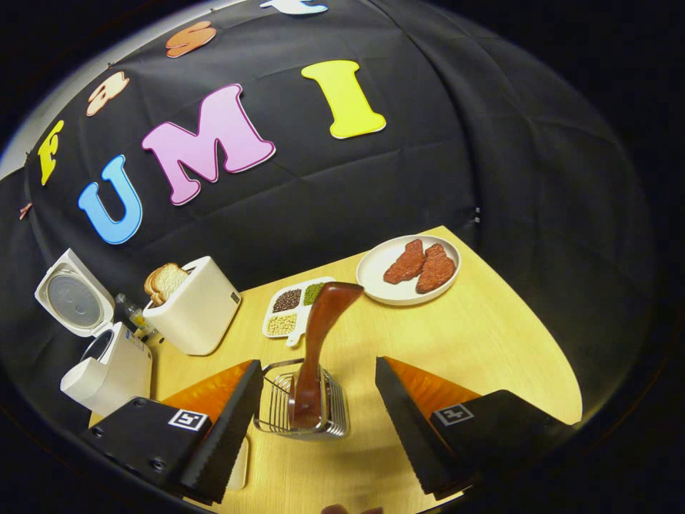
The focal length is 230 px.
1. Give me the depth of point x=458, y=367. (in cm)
23.3cm
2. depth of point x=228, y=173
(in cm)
51.4cm
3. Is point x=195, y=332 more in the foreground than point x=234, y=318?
yes
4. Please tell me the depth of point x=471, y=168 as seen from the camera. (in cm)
58.8cm
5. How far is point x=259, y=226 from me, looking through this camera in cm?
60.0cm
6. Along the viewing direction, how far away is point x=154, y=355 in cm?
42.1cm
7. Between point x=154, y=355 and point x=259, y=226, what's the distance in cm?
54.6cm
